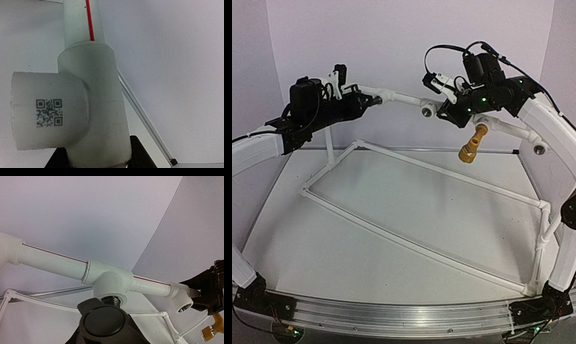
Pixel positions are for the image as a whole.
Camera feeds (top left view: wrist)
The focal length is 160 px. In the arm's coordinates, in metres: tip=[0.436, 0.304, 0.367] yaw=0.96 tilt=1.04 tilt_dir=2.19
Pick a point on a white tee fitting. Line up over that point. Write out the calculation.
White tee fitting: pixel (90, 102)
Where the gripper would land: (32, 136)
Error right in the picture ~ -0.024 m, after correcting for the viewing angle (in raw pixels, the point is right of the landing spot)
Error up in the picture ~ 0.017 m
Picture right, in the arm's axes = (cos(yaw), sin(yaw)) = (cos(0.96), sin(0.96)) = (0.574, 0.819)
Picture up, in the arm's axes = (-sin(yaw), cos(yaw)) = (-0.819, 0.574)
Move = error right * picture right + error up * picture up = -0.024 * (0.574, 0.819) + 0.017 * (-0.819, 0.574) = (-0.028, -0.010) m
New position = tip + move = (0.436, 0.304) + (-0.028, -0.010) = (0.408, 0.294) m
Length of the move = sqrt((-0.028)**2 + (-0.010)**2) = 0.030 m
Lined up before moving (within 0.02 m)? 0.030 >= 0.02, so no
